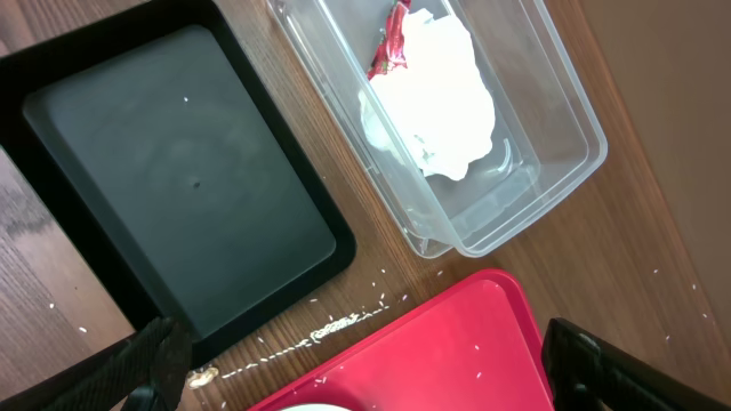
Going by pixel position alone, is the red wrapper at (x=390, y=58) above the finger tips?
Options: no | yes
yes
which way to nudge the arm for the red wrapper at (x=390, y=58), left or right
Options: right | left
right
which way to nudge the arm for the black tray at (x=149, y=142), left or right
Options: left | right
left
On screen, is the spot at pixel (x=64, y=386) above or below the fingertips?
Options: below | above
below
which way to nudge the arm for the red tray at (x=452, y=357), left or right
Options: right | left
right
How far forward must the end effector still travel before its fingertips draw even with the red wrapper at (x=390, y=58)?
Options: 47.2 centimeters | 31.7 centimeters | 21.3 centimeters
31.7 centimeters
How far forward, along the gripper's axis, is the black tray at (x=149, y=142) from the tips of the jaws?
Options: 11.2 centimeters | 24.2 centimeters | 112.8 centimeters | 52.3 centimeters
24.2 centimeters
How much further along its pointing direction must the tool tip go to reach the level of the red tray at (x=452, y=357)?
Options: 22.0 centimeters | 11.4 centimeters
22.0 centimeters
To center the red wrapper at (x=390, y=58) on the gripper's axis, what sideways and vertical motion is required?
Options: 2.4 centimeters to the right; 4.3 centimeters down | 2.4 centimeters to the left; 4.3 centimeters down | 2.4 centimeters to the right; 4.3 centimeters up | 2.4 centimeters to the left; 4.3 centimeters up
2.4 centimeters to the right; 4.3 centimeters up
